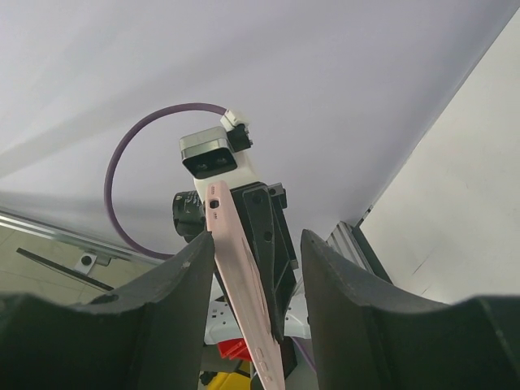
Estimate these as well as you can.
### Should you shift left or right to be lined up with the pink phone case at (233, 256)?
left

